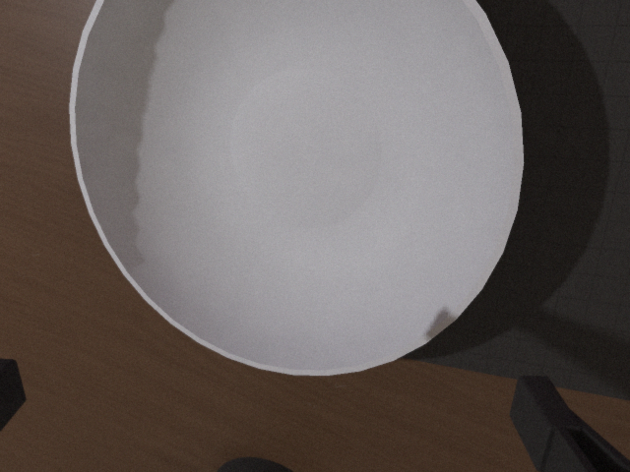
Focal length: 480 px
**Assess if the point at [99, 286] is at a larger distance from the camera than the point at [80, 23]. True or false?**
True.

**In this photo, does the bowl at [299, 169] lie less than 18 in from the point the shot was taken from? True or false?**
True.

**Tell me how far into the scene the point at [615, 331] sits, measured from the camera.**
9 in.

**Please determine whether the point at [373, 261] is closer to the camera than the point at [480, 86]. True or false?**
False.

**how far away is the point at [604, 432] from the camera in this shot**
9 in.

